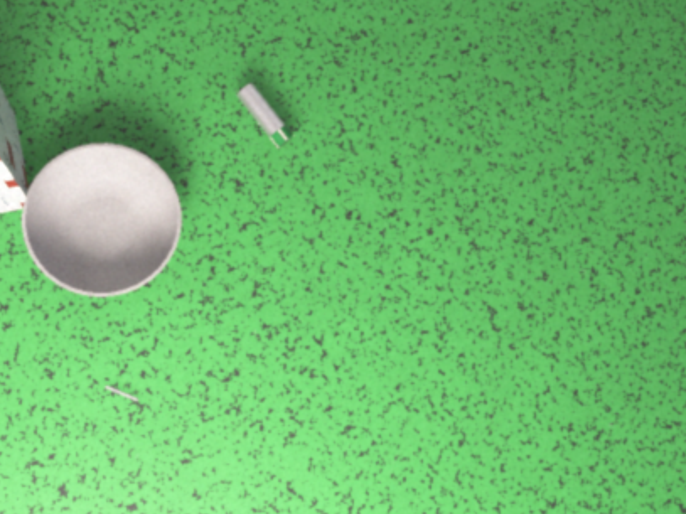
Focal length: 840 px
Length of the straight line joining the battery located at column 265, row 115 and the bowl located at column 101, row 219?
Answer:
Approximately 19.6 cm.
I'm wondering how far the point at column 133, row 268 is from the point at column 64, row 209.
Answer:
Approximately 9.1 cm.
Give the depth of the bowl located at column 101, row 219 relative to the camera.
Answer:
Approximately 81.7 cm.
i need the depth for the battery located at column 265, row 115
Answer:
Approximately 85.2 cm.
How far is the point at column 133, row 268 from where the picture was taken?
Answer:
Approximately 80.6 cm.
Distance of the point at column 241, row 95 relative to the point at column 51, row 165?
Answer:
Approximately 20.5 cm.
